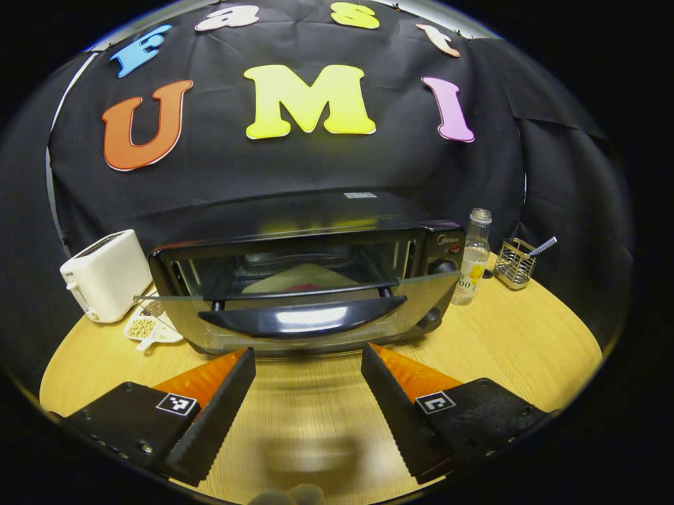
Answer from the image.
Out of the point at (278, 88) and the dark handle at pixel (302, 319), which is closer in? Return JSON.
Answer: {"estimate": "dark handle at pixel (302, 319)"}
Report the depth value at the point at (342, 343). (in centimeters) Return JSON.
Answer: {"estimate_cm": 24.4}
The point at (176, 362) is how far from the camera, in centimeters? Return JSON.
Answer: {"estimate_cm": 21.5}
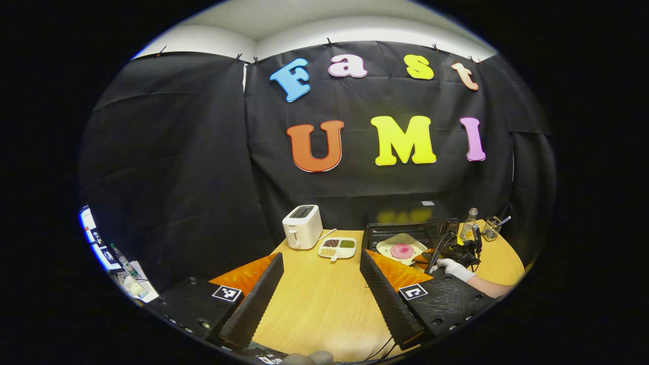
Out of the wooden table at pixel (314, 304) and the point at (356, 72), which is closer in? Return JSON.
Answer: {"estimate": "wooden table at pixel (314, 304)"}
Report the depth value at the toaster at pixel (302, 226). (in centimeters) Return JSON.
Answer: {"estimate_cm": 57.7}
The point at (383, 122) is how far from the camera, in centimeters? Return JSON.
Answer: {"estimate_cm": 72.1}
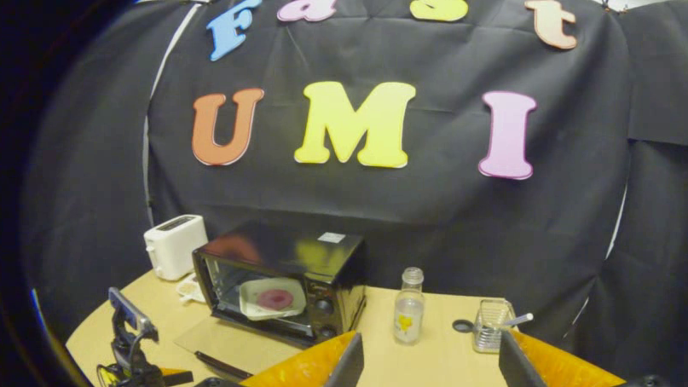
Out of the point at (221, 214) and the point at (598, 92), which is closer in? Return JSON.
Answer: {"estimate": "point at (598, 92)"}
Report the depth value at the point at (338, 178). (in centimeters) Return JSON.
Answer: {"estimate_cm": 83.5}
The point at (305, 162) is how far from the camera, in centimeters? Return JSON.
Answer: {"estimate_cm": 85.6}
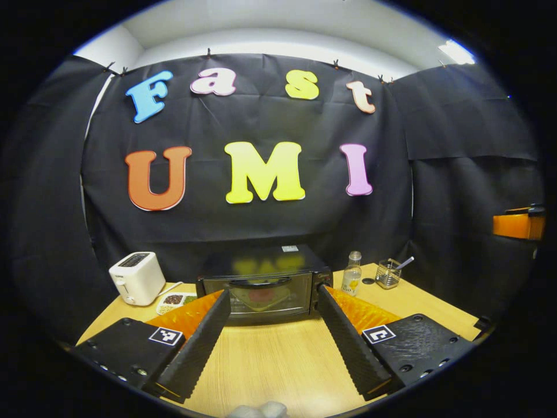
Out of the electric oven at pixel (261, 288) and the point at (353, 94), which is closer in? Return JSON.
Answer: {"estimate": "electric oven at pixel (261, 288)"}
Report the depth value at the point at (177, 156). (in centimeters) Return JSON.
Answer: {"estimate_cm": 63.7}
The point at (287, 339) is how far from the camera, in centimeters? Return JSON.
Answer: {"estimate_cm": 34.0}
